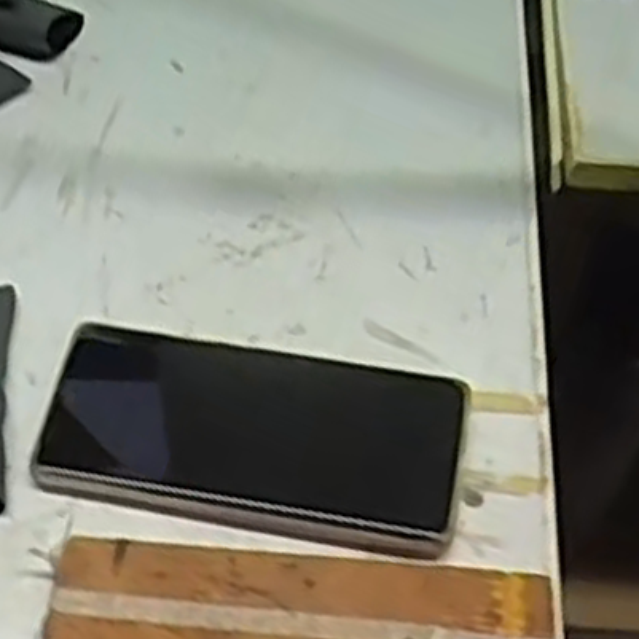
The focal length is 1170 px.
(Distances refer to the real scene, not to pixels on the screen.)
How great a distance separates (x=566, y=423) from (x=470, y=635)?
55.5cm

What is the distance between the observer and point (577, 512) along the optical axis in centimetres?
100.1

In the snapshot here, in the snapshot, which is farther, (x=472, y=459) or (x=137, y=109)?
(x=137, y=109)

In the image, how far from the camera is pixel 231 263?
516 mm

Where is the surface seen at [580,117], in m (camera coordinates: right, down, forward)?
(0.121, -0.093, 0.566)

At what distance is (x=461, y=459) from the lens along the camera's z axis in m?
0.458

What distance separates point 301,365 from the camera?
472mm

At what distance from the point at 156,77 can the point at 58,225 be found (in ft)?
0.340

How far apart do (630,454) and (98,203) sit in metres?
0.579

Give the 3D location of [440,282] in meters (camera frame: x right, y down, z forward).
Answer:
(0.052, -0.015, 0.513)

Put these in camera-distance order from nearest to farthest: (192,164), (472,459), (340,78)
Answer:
1. (472,459)
2. (192,164)
3. (340,78)

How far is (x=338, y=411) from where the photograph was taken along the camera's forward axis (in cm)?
47.1

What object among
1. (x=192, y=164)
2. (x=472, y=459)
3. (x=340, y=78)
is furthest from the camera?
(x=340, y=78)

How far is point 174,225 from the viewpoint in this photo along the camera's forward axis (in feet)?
1.723

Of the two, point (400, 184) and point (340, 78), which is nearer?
point (400, 184)

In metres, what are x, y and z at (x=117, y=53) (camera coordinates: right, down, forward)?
(-0.100, -0.130, 0.588)

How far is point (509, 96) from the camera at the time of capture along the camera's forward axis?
1.913 feet

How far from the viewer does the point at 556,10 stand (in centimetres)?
61.6

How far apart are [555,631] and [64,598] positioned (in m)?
0.174

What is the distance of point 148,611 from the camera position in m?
0.402

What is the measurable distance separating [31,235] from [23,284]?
0.027 metres

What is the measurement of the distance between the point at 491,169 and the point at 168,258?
0.158 metres
